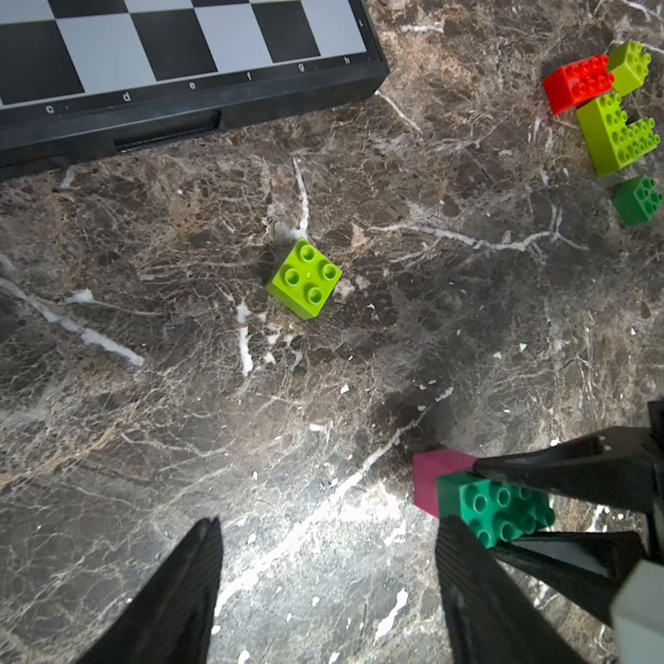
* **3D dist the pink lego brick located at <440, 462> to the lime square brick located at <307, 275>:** 0.134 meters.
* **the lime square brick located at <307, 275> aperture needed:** 0.032 meters.
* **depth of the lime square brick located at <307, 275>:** 0.211 meters.
